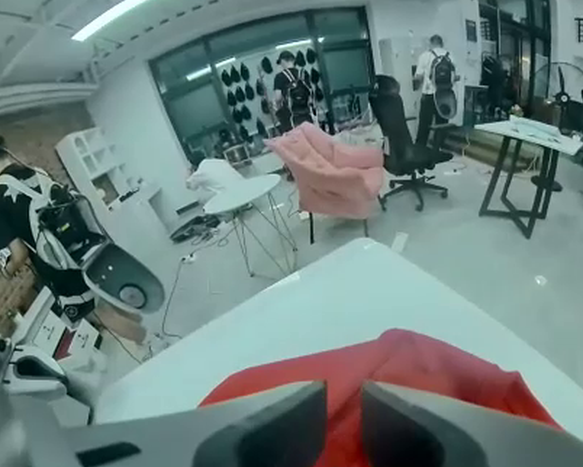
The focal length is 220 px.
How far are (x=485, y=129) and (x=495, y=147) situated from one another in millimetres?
2276

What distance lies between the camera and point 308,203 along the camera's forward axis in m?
1.652

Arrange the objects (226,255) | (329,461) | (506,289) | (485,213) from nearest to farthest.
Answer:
(329,461), (506,289), (485,213), (226,255)

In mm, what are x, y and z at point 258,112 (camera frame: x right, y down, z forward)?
(-613, -2085, 3733)

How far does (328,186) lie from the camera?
1448 millimetres

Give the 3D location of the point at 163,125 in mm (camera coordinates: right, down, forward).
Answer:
(-2124, -1788, 3402)

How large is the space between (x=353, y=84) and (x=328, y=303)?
4.448 meters

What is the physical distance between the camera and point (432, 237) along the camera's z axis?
1441 millimetres

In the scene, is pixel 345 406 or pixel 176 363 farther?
pixel 176 363

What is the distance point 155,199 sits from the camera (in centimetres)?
358.6

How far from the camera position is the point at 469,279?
103.2cm

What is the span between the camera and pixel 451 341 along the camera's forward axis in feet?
0.616

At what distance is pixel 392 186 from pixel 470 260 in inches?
50.31

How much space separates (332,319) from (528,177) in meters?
3.273

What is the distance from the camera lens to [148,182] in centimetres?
365.8

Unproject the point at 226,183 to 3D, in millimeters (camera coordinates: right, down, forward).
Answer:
(-737, -574, 2563)

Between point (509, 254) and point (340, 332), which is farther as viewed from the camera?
point (509, 254)

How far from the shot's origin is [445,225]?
1499mm

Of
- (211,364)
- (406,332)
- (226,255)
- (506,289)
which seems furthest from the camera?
(226,255)

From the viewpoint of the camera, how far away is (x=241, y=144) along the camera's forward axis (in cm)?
385.3

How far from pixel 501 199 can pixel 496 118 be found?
3731 mm

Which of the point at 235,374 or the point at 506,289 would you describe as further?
the point at 506,289

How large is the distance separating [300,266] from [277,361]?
1.430m
